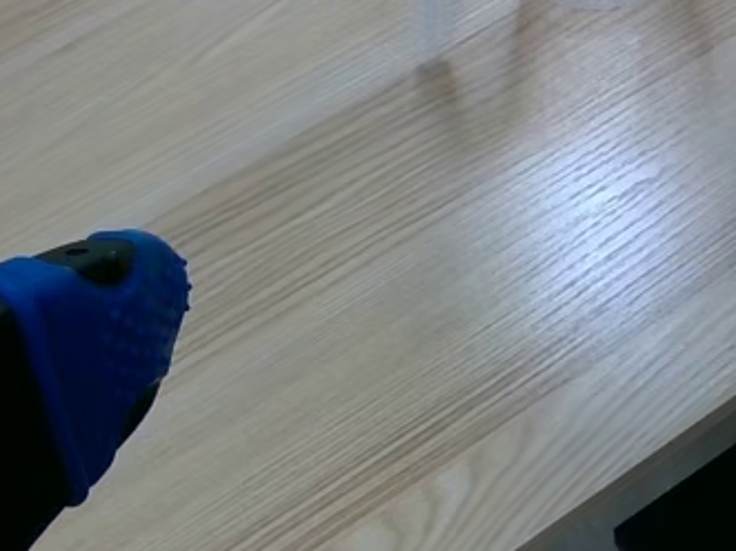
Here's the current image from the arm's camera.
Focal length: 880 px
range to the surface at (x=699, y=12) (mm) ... 364
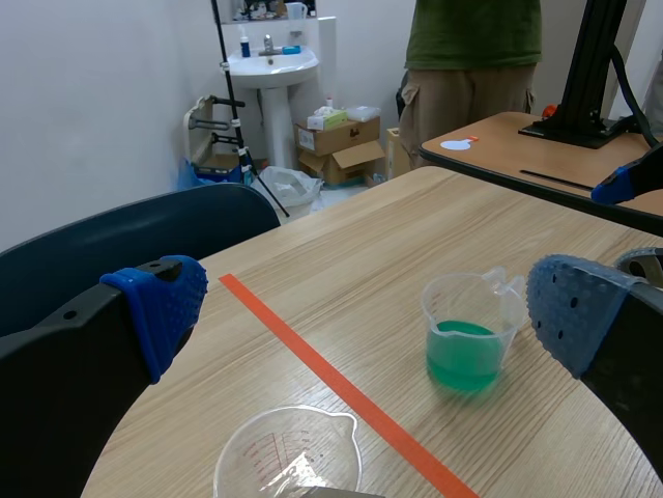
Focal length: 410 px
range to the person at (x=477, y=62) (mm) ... 1175
